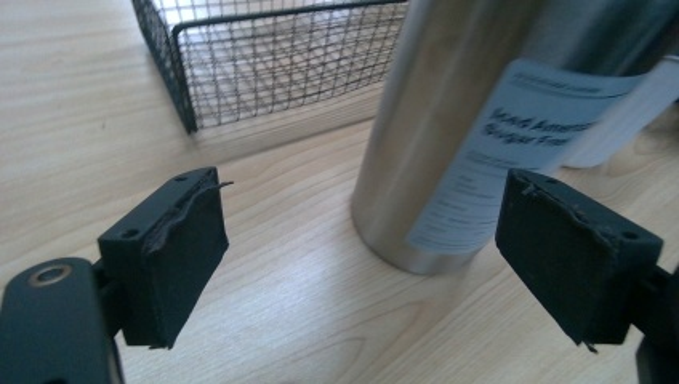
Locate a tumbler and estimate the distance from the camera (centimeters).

(447, 120), 13 centimeters

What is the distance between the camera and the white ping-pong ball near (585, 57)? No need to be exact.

No white ping-pong ball visible.

